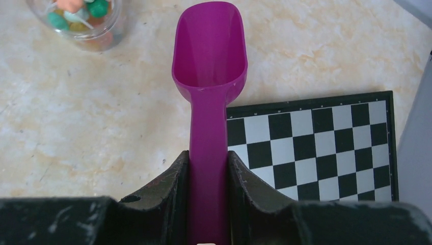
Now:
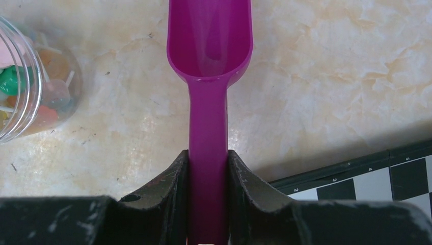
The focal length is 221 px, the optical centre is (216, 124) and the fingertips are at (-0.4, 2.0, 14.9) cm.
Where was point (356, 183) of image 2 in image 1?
[292, 117]
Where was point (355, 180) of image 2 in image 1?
[291, 114]
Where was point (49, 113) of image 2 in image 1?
[109, 35]
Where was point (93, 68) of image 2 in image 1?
[136, 18]
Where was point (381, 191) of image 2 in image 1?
[307, 125]
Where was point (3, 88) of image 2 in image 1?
[90, 11]
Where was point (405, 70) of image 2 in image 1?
[323, 57]
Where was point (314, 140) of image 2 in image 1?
[268, 90]
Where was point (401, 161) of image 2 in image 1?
[318, 107]
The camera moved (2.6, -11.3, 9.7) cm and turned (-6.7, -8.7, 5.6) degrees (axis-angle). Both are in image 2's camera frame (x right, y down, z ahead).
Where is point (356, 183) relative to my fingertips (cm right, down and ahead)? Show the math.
Same point in image 1: (292, 117)
Lens distortion: small
Without the rotation = (292, 117) rotated by (6.7, 8.7, -5.6) degrees = (331, 80)
Disparity in y = 80 − 183 = -103 px
Pixels from centre = 80 − 124 = -44 px
Depth = (focal length × move down − pixels from centre × move ahead) ÷ disparity = (221 × (-11.3) − (-44) × 9.7) ÷ (-103) = (-2497.3 − (-426.8)) ÷ (-103) = -2070.5 ÷ (-103) = 20.1 cm
Right of the camera ≈ 12.9 cm
Down from the camera ≈ 5.5 cm
Offset = (right, down, depth) − fingertips = (12.9, 5.5, 20.1) − (-0.4, 2.0, 14.9) = (13.3, 3.5, 5.2) cm
Would closing now pinch that exact spot? no
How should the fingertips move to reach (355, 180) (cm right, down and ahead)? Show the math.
Same point in image 1: (291, 114)
Lens distortion: small
Without the rotation = (291, 114) rotated by (6.7, 8.7, -5.6) degrees = (329, 77)
Disparity in y = 77 − 180 = -103 px
Pixels from centre = 77 − 124 = -47 px
Depth = (focal length × move down − pixels from centre × move ahead) ÷ disparity = (221 × (-11.3) − (-47) × 9.7) ÷ (-103) = (-2497.3 − (-455.9)) ÷ (-103) = -2041.4 ÷ (-103) = 19.8 cm
Right of the camera ≈ 12.7 cm
Down from the camera ≈ 5.1 cm
Offset = (right, down, depth) − fingertips = (12.7, 5.1, 19.8) − (-0.4, 2.0, 14.9) = (13.1, 3.1, 4.9) cm
Would closing now pinch that exact spot? no
